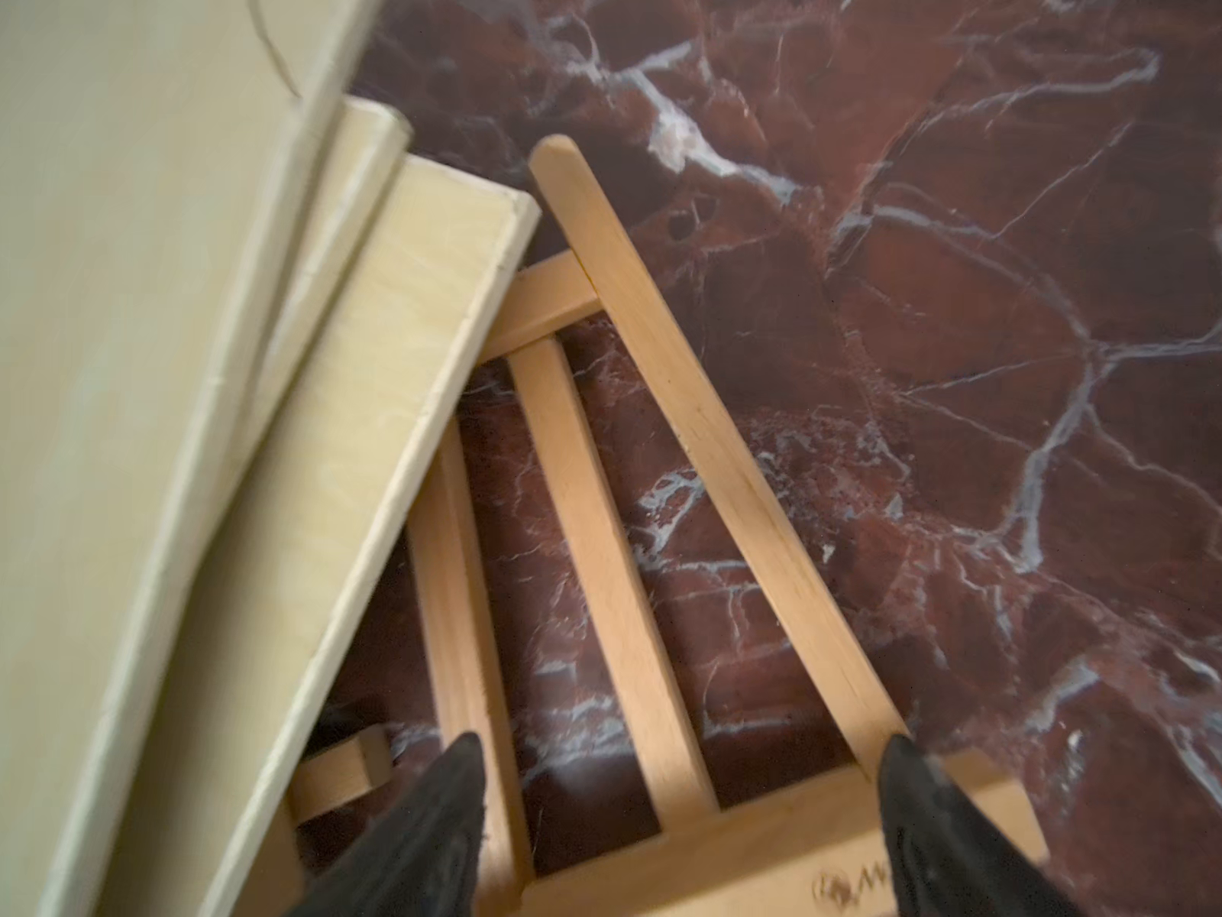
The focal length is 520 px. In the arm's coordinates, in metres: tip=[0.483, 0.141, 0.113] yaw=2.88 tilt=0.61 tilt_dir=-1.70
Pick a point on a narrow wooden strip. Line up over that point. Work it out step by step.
Narrow wooden strip: at (667, 750)
Where the gripper would land: (704, 646)
Gap right in the image ≈ -0.011 m
Gap up in the image ≈ -0.028 m
Image right, in the arm's axes = (cos(yaw), sin(yaw)) = (cos(2.88), sin(2.88)) = (-0.966, 0.259)
Image up, in the arm's axes = (-sin(yaw), cos(yaw)) = (-0.259, -0.966)
Move = gap right × image right + gap up × image up = -0.011 × (-0.966, 0.259) + (-0.028) × (-0.259, -0.966) = (0.018, 0.024) m
Target = tip + move = (0.483, 0.141) + (0.018, 0.024) = (0.501, 0.165) m
Distance to move = √(0.018² + 0.024²) = 0.030 m
Lined up to begin with (within 0.02 m)? 0.030 ≥ 0.02, so no
